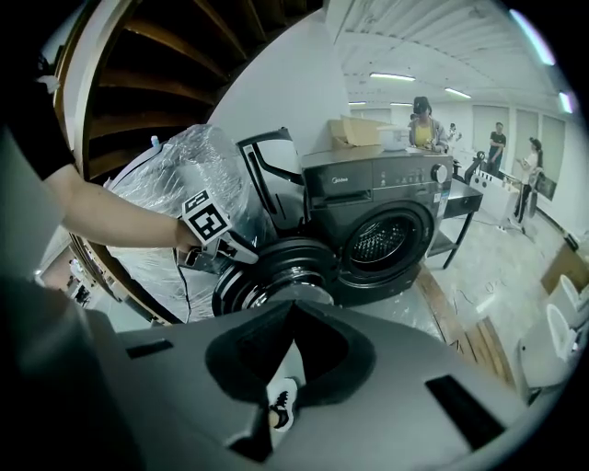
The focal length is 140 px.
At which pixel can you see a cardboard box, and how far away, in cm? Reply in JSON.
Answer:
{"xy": [354, 134], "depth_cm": 76.4}

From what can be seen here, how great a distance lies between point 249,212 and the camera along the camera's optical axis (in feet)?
1.69

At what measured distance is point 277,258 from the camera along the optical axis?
1.182ft

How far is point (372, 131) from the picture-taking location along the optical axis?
0.77 meters

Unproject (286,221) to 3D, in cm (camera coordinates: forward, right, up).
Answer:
(122.5, -6.7, 11.0)

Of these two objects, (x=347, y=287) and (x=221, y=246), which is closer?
(x=221, y=246)

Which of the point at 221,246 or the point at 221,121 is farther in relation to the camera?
the point at 221,121

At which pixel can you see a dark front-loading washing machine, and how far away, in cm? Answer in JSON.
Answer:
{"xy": [387, 199], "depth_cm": 39.6}

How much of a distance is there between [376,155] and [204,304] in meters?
0.80

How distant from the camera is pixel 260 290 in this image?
35.5cm

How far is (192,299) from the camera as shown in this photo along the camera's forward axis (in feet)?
1.42

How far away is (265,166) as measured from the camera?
0.98 metres

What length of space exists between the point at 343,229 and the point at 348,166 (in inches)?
8.48

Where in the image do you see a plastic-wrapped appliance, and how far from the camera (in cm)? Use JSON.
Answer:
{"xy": [179, 175], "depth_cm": 27.1}

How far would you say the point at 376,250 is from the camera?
2.317 feet

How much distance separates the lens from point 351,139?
749mm

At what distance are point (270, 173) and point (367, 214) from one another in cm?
81.7

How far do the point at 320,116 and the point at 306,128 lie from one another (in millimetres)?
197

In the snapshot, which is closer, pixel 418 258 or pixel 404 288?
pixel 418 258

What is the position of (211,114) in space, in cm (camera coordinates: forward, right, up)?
(105.4, -87.1, 125.0)
